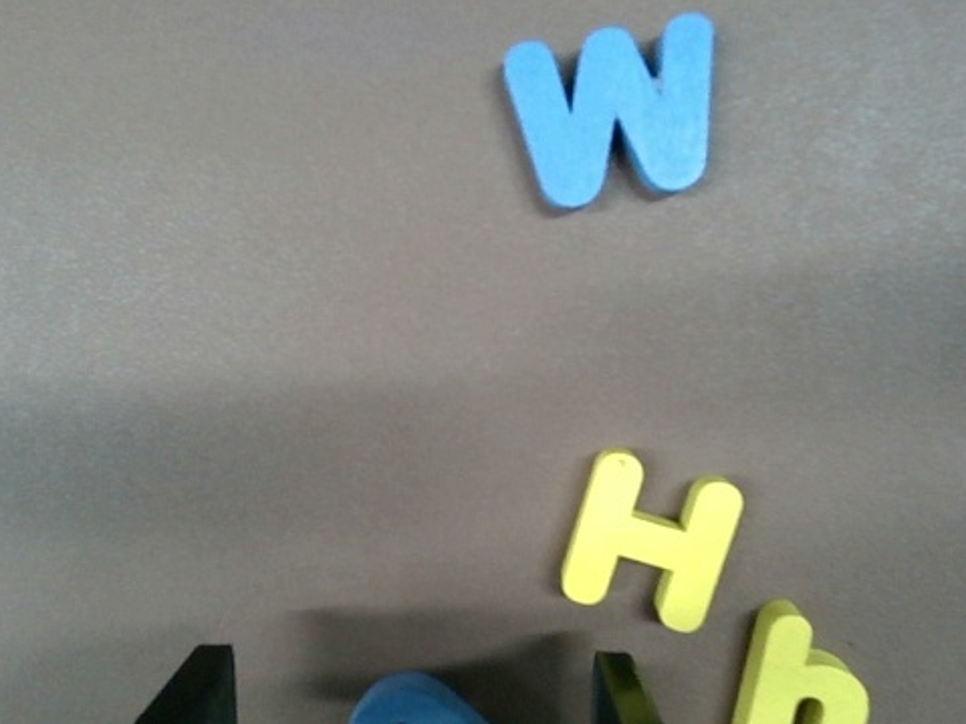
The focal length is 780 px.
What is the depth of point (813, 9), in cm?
14.9
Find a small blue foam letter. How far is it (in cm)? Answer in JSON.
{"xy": [660, 111], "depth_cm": 14.5}
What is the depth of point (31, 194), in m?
0.16
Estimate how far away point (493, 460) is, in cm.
16.3
